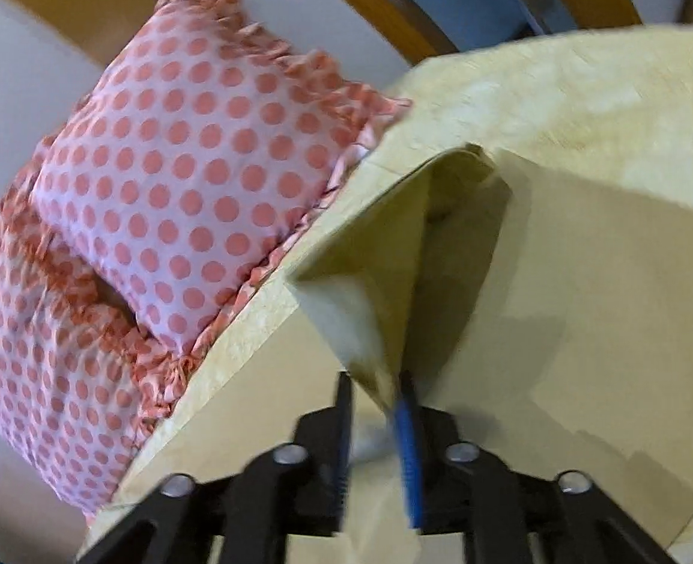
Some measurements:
Prompt: How far from the camera would you say the spot at [484, 112] is? Answer in millimeters. Answer in JSON.
Response: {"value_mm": 251}

Prompt: Quick one: depth of the pale yellow sheet at pixel [644, 92]? Answer in millimeters. Answer in JSON.
Response: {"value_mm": 133}

Prompt: distance from the pale yellow sheet at pixel [644, 92] to the spot at [642, 330]? Answer in millimeters. Answer in JSON.
Response: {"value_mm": 146}

Prompt: Could you check if the spot at [531, 293] is closer to the camera than 300 millimetres? Answer in JSON.
Response: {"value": true}

Prompt: Checking: how far is the spot at [405, 164] from my camera right now? Answer in millimeters. Answer in JSON.
Response: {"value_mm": 301}

Prompt: Quick one: the spot at [642, 330] or the spot at [381, 112], which is farther out from the camera? Answer in JSON.
Response: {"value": "spot at [381, 112]"}

Prompt: Is distance camera to the spot at [196, 165] smaller than 300 millimetres? Answer in JSON.
Response: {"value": false}

Prompt: Could you work out the distance between the spot at [196, 165] and the spot at [484, 112]? Answer in millimeters. Answer in JSON.
Response: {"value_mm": 300}

